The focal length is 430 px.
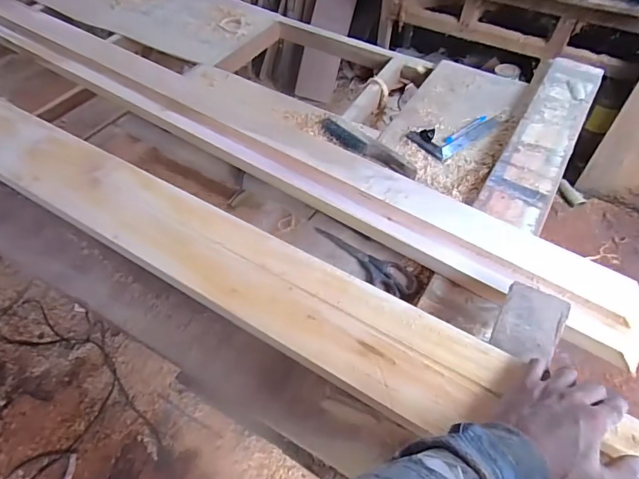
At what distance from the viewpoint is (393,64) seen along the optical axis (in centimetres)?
118.5

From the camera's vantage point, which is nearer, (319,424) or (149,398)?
(319,424)

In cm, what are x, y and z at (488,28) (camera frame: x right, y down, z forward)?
(74.7, -93.3, 191.4)

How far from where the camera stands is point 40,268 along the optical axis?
649 millimetres

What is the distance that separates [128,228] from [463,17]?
6.228 feet

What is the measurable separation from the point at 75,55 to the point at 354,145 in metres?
0.694

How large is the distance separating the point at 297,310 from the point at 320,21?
84.29 inches

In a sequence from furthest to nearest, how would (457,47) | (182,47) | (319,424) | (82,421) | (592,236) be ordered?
(457,47) > (592,236) > (82,421) > (182,47) > (319,424)

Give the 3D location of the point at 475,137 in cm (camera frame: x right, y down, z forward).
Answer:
(34.1, -22.3, 94.8)

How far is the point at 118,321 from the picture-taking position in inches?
23.93

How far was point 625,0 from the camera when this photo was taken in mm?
1520

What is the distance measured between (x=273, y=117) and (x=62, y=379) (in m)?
1.106

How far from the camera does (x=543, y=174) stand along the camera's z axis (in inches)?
32.86

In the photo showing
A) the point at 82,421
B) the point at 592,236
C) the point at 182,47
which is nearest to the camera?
the point at 182,47

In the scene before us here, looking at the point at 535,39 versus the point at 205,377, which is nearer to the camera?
the point at 205,377

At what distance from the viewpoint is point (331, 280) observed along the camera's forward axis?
538 millimetres

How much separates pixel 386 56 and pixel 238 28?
1.460ft

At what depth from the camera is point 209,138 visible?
859mm

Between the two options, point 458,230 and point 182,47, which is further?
point 182,47

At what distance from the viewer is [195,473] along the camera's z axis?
1.246m

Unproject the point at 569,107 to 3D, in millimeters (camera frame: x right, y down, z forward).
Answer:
(565, -298, 980)

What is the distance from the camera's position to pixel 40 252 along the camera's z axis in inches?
26.44

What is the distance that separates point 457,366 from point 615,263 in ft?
5.268
